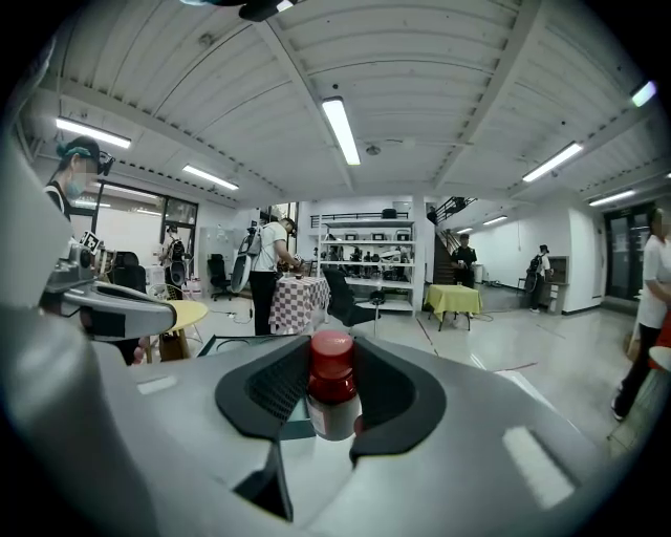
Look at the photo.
Under 2.2 metres from the camera, the spot at pixel (226, 300)?
Answer: nope
Need the farther of the spot at pixel (341, 137) and the spot at pixel (387, 317) from the camera.
Answer: spot at pixel (387, 317)
distance camera the spot at pixel (202, 282)
(in m) Digits only.
Answer: 3.55
In this picture, how far from the camera is the spot at pixel (310, 140), in m? Digits only.
Answer: 2.10
Which sits closer to the camera, the spot at pixel (264, 188) or the spot at pixel (388, 159), in this frame?
Answer: spot at pixel (388, 159)
dist the spot at pixel (264, 188) to the spot at pixel (341, 137), in m? Digits only.
Answer: 2.65
Measure the spot at pixel (202, 282) to the spot at pixel (310, 140), straight line. (in m) Digits only.
Answer: 4.24
